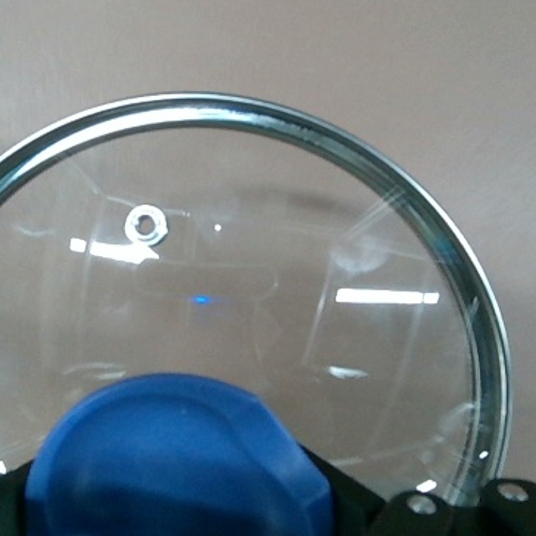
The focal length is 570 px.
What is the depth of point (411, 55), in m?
0.279
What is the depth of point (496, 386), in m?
0.174
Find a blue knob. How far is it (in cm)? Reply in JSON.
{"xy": [170, 482], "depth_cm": 10.5}
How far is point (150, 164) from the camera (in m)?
0.259
